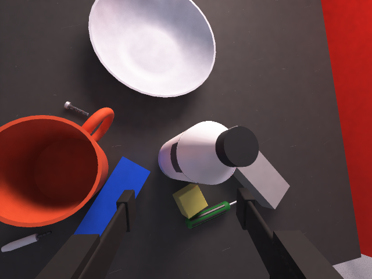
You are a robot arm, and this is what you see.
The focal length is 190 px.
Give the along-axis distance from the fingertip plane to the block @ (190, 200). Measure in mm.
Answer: 93 millimetres.
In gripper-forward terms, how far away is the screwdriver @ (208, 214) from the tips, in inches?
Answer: 4.3 inches.
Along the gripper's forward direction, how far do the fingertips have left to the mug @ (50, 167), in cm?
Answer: 8.1 centimetres.
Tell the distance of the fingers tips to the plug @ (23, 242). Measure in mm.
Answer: 197 millimetres.
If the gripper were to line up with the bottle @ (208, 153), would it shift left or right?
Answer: Right.
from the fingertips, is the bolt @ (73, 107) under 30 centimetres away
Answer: Yes.
